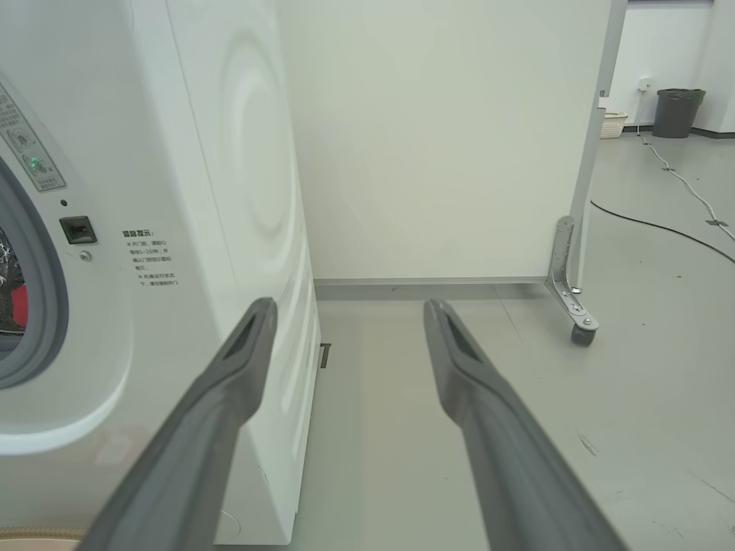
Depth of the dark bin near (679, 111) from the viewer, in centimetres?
248.6 centimetres, roughly.

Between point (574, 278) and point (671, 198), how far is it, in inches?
That's roughly 38.1 inches.

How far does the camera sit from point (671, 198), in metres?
That's 1.562 metres.

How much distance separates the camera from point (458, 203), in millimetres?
Depth: 844 millimetres.

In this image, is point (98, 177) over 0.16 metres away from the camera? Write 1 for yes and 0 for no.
1

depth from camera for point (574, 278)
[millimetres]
Point (574, 278) sits about 970 millimetres away.

